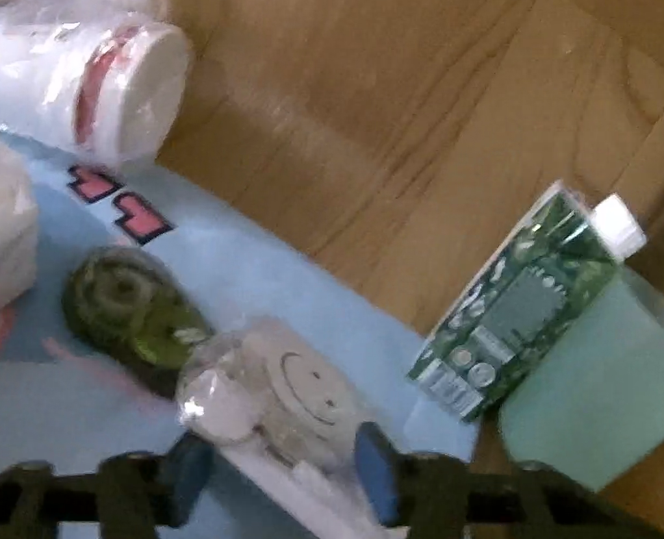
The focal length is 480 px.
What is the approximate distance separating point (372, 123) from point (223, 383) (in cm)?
19.8

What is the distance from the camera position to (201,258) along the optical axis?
209mm

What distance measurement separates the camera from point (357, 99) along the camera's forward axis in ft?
0.889

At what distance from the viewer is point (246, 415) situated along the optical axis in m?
0.119

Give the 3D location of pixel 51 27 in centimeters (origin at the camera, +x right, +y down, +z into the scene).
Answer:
(-13.7, -12.8, 19.0)

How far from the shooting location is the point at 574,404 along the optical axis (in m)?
0.190

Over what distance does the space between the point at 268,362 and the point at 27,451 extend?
7.9 centimetres

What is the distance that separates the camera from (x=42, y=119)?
0.200 metres

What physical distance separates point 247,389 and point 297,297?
0.096 m

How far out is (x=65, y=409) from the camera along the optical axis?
0.129m

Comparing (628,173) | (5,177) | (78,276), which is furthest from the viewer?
(628,173)

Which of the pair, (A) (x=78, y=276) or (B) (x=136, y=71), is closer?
(A) (x=78, y=276)

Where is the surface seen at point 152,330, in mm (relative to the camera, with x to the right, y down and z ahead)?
(-65, 21, 164)

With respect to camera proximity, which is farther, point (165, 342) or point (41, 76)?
point (41, 76)

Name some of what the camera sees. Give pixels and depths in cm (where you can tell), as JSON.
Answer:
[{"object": "dark green tape dispenser", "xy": [130, 311], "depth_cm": 16.4}, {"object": "mint-green cup", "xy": [611, 383], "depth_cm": 17.9}, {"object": "white cap", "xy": [618, 226], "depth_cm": 17.6}, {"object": "clear-wrapped smiley-face pouch", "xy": [286, 395]}]

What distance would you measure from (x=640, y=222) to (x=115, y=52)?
277 mm

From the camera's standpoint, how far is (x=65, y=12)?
0.652 ft

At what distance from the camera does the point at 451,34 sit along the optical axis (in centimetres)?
23.1
